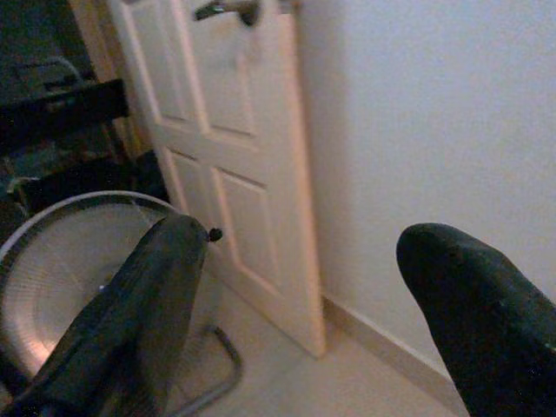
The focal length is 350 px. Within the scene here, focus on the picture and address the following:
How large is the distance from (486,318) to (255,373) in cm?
91.9

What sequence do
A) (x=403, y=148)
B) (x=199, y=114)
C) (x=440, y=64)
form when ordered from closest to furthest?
(x=440, y=64)
(x=403, y=148)
(x=199, y=114)

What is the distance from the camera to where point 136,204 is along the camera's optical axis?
0.767m

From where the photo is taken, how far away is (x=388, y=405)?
77.7cm

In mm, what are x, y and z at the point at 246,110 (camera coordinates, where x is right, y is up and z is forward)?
(-63, 183, 689)

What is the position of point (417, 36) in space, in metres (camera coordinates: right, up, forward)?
(0.197, 0.238, 0.501)

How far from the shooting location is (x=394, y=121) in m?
0.583

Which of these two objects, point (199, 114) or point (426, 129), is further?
point (199, 114)

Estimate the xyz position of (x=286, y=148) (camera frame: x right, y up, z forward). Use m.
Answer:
(0.014, 0.102, 0.643)

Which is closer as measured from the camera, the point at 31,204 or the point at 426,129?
the point at 426,129

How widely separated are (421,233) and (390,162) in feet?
1.838

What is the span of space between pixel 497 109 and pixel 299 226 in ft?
1.292

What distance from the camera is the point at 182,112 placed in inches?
35.61

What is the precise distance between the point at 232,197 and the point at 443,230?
0.821m

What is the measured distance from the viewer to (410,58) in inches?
20.51

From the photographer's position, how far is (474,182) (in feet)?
1.718

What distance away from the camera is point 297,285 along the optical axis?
82.9 centimetres

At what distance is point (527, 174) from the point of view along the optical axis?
1.526 ft

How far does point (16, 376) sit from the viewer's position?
1.983 feet

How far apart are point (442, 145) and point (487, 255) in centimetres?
51.5

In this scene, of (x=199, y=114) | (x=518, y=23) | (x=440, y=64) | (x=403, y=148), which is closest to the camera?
(x=518, y=23)

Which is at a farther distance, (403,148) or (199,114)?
(199,114)

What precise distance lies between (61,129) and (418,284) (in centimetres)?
108.5
